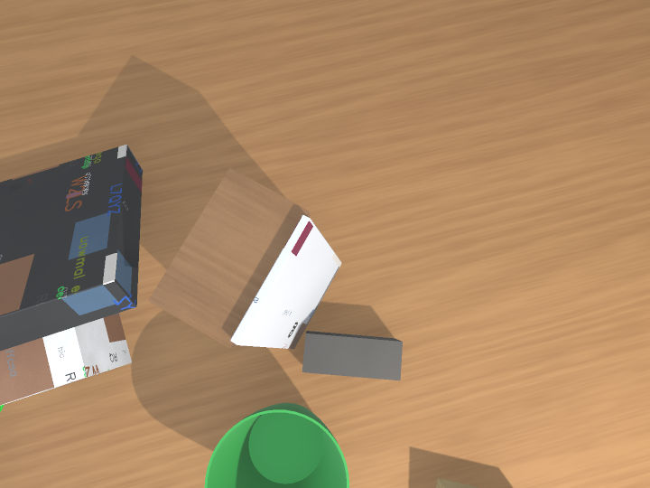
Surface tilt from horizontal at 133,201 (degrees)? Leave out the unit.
90
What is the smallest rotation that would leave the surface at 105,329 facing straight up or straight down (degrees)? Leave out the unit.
90
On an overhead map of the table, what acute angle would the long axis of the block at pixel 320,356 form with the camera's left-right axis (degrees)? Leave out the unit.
5
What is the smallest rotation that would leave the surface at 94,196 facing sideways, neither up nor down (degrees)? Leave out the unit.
54
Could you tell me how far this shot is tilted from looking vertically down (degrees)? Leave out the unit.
8
